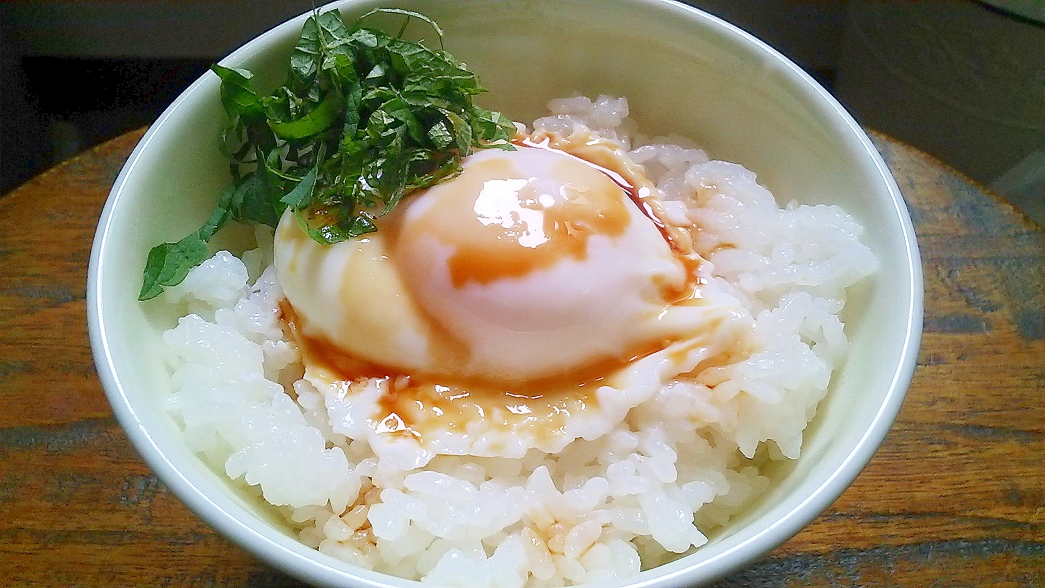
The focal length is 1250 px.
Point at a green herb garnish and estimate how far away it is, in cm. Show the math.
Position in the image: (339, 137)
Endpoints: (147, 259), (464, 68)
Size in the image = √((464 − 147)² + (259 − 68)²) = 370 px
Physical size ≈ 5.6 cm
Depth = focal length × physical size ÷ size in the image = 1250 × 5.6 ÷ 370 = 18.9 cm
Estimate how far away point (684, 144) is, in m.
0.21
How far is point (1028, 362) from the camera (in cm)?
22.7
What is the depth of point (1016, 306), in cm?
23.4
